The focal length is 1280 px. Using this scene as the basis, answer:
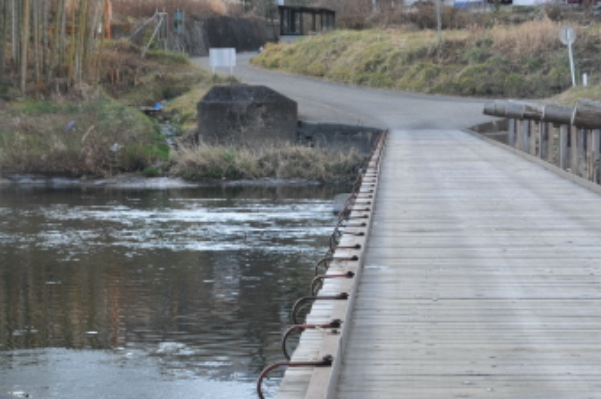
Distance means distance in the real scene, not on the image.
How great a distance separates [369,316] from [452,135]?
17043 mm

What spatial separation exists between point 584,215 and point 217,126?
16.4m

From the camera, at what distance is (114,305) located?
12.2 meters

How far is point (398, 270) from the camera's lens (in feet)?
24.6

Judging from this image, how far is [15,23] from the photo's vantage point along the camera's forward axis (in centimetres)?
2643

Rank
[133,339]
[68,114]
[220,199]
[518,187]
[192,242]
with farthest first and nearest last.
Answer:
1. [68,114]
2. [220,199]
3. [192,242]
4. [518,187]
5. [133,339]

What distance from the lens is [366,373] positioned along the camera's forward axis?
484 centimetres

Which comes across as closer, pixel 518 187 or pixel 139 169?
pixel 518 187

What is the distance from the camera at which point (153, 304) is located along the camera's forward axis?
12.3 meters

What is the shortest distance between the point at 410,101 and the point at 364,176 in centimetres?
1668

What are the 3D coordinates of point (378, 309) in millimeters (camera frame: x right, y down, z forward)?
(380, 535, 6197)

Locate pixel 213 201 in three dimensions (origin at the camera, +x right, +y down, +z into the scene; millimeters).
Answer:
(-1472, 33, 21800)

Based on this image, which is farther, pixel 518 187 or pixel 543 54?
pixel 543 54

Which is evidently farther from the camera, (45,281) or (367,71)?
(367,71)

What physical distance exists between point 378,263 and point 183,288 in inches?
222

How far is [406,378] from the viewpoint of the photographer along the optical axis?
474 cm

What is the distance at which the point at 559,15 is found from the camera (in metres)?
41.3

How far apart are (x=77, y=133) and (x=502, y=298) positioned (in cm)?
2013

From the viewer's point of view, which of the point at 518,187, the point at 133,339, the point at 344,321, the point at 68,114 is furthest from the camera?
the point at 68,114

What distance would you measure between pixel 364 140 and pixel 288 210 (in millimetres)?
5687

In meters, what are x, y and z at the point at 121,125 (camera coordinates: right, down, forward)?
(-3.63, -1.50, 26.22)

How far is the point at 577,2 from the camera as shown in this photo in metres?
45.3

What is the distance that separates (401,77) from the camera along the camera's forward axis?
3627cm
